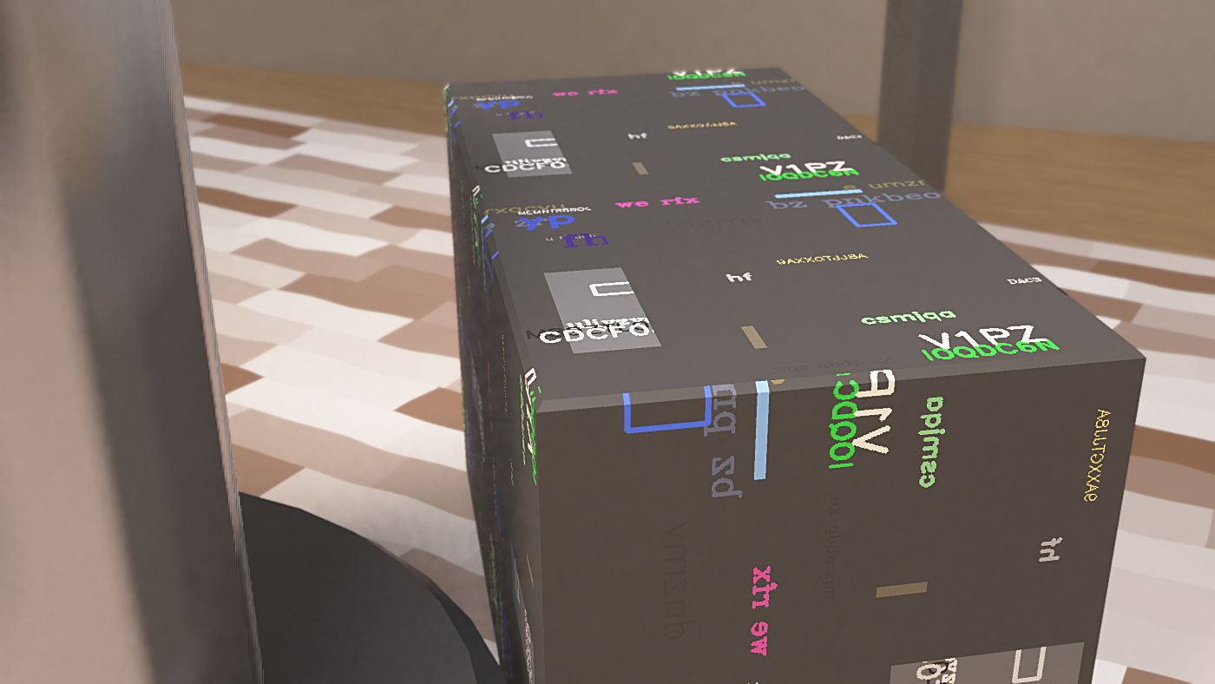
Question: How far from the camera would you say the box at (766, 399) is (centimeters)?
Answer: 13 centimeters.

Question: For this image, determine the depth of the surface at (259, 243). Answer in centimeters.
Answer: 39 centimeters, roughly.

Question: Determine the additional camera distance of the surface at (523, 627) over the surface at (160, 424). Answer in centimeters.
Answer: I'd say 4 centimeters.

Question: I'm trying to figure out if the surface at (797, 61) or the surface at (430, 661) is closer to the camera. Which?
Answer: The surface at (430, 661), by the look of it.

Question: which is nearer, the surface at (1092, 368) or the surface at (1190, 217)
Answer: Going with the surface at (1092, 368).

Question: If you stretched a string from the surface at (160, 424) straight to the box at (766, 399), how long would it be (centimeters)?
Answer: roughly 6 centimeters

